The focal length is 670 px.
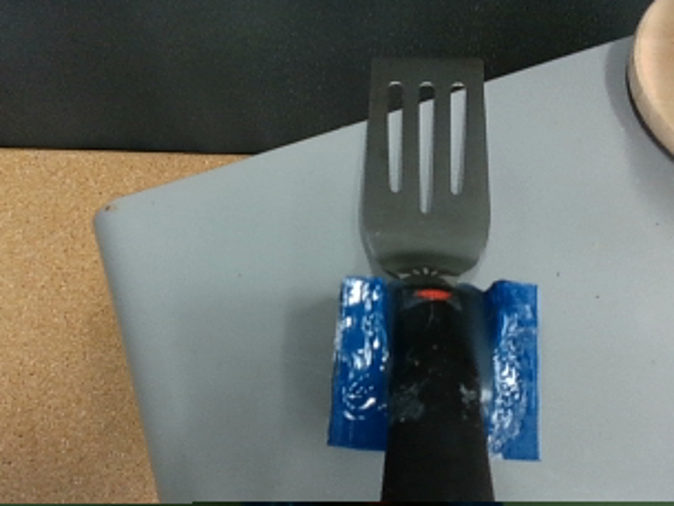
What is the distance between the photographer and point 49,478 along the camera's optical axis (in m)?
0.433

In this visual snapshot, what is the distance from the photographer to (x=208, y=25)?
426 millimetres

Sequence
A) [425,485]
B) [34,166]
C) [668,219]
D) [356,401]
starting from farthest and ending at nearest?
[34,166] > [668,219] > [356,401] > [425,485]

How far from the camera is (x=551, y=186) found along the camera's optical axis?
0.231 m

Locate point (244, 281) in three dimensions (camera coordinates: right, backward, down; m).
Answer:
(-0.030, -0.219, 0.009)

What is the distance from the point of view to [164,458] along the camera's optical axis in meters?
0.200

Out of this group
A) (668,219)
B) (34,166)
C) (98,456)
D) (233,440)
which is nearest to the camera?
(233,440)

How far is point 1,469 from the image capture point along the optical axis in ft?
1.430

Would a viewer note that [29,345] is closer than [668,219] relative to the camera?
No

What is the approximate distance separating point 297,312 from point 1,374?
0.333m

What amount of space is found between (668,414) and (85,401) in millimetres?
372

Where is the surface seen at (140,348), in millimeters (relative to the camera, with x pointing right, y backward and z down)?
(-61, -213, 30)

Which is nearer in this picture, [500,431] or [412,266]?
[500,431]

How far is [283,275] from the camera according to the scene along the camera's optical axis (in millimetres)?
219

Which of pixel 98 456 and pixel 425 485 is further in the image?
pixel 98 456

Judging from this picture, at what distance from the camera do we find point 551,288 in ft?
0.705

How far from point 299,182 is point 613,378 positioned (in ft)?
0.388

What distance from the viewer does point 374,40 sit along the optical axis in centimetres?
43.9

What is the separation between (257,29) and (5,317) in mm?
265

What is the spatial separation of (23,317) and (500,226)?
1.241 ft

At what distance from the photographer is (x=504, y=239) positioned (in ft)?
0.730

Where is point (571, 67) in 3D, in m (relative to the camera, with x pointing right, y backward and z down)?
(0.088, -0.253, -0.069)
